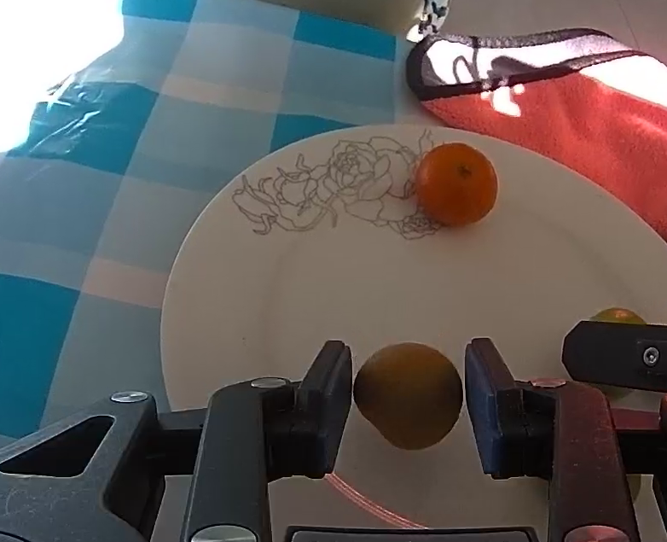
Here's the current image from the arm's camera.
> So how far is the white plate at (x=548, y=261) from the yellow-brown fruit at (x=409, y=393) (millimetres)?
They're about 127 millimetres apart.
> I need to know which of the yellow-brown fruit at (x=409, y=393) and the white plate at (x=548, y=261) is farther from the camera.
The white plate, by depth.
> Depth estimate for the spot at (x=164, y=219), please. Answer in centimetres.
Somewhere near 23.3 centimetres.
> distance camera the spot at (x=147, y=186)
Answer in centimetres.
Close to 24.2 centimetres.
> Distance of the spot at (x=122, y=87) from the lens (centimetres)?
That's 27.4 centimetres.
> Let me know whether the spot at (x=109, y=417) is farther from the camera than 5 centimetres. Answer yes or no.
Yes.
